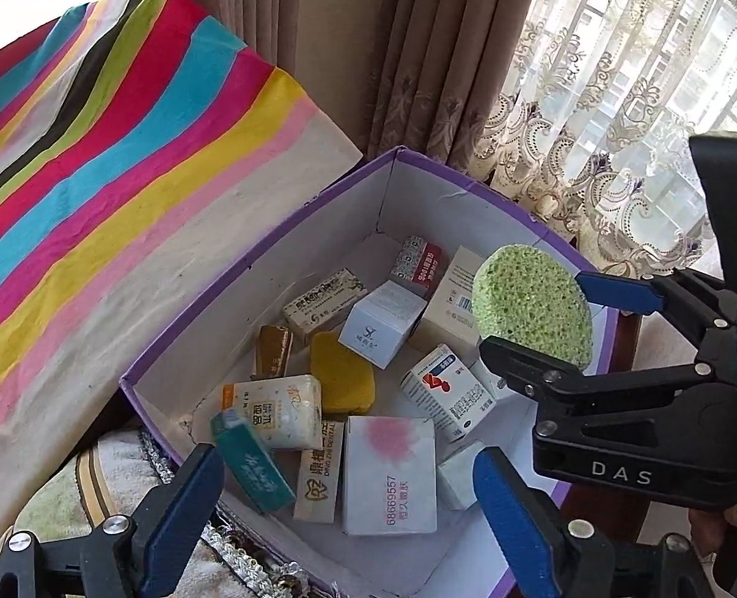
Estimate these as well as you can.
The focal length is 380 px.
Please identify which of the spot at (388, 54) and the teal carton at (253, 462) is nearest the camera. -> the teal carton at (253, 462)
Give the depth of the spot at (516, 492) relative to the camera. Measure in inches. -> 3.2 inches
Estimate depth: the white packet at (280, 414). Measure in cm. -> 24.8 centimeters
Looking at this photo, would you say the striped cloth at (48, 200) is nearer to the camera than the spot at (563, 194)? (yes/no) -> yes
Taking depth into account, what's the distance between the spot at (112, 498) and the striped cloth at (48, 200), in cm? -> 29.4 centimeters
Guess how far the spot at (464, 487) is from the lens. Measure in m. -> 0.249 meters
